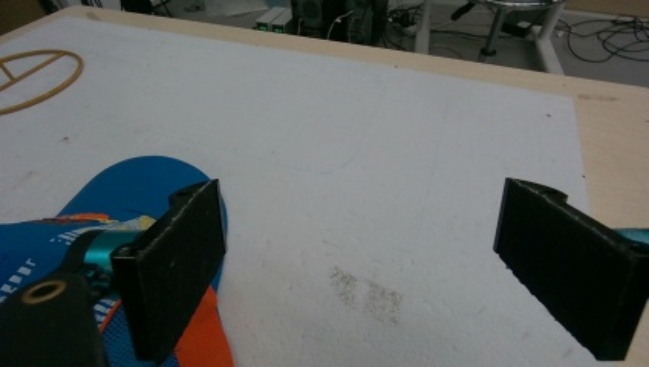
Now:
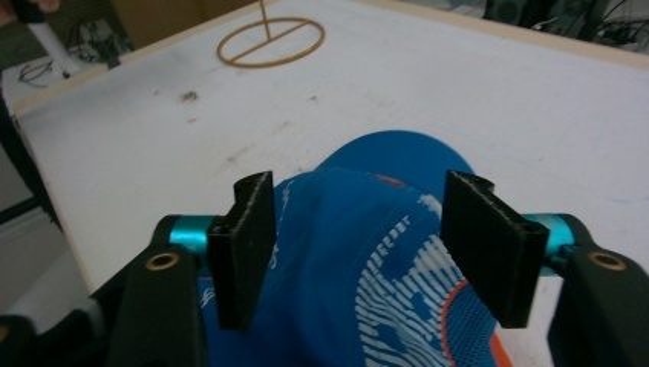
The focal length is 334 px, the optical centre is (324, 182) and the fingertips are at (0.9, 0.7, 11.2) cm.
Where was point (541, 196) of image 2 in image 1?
[268, 183]
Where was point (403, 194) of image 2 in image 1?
[47, 236]
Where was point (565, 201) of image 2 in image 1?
[286, 183]
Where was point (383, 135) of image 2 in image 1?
[128, 163]
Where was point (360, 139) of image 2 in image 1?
[106, 171]
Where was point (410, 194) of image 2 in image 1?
[55, 233]
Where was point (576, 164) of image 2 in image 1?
[299, 149]
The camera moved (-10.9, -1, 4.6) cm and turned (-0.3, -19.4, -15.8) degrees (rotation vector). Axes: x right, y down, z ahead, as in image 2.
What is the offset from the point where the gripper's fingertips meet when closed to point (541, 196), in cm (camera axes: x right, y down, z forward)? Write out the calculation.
In image 1: (268, 183)
Lens distortion: small
With the camera's turn undone = (268, 183) rotated by (0.3, 19.4, 15.8) degrees = (383, 182)
Disparity in x = 383 - 541 = -158 px
Pixels from centre = 383 - 324 = 59 px
Depth = (focal length * move right - pixels from centre * move ahead) / disparity = (334 * (-10.9) - 59 * 4.6) / (-158) = (-3640.6 - 271.4) / (-158) = -3912 / (-158) = 24.8 cm
Right of the camera: about 16.3 cm
Down from the camera: about 1.0 cm
From the fingertips = (right, down, depth) - fingertips = (16.3, 1.0, 24.8) - (0.9, 0.7, 11.2) = (15.4, 0.3, 13.6) cm
Would closing now pinch that exact spot? no
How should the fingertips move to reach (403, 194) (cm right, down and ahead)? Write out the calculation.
In image 1: (47, 236)
Lens distortion: small
With the camera's turn undone = (47, 236) rotated by (0.3, 19.4, 15.8) degrees = (197, 175)
Disparity in x = 197 - 403 = -206 px
Pixels from centre = 197 - 324 = -127 px
Depth = (focal length * move right - pixels from centre * move ahead) / disparity = (334 * (-10.9) - (-127) * 4.6) / (-206) = (-3640.6 - (-584.2)) / (-206) = -3056.4 / (-206) = 14.8 cm
Right of the camera = (x - centre x) * depth / focal length = (403 - 324) * 14.8 / 334 = 3.5 cm
Down from the camera = (y - centre y) * depth / focal length = (194 - 182) * 14.8 / 334 = 0.5 cm
From the fingertips = (right, down, depth) - fingertips = (3.5, 0.5, 14.8) - (0.9, 0.7, 11.2) = (2.6, -0.2, 3.6) cm
Would closing now pinch that exact spot? no
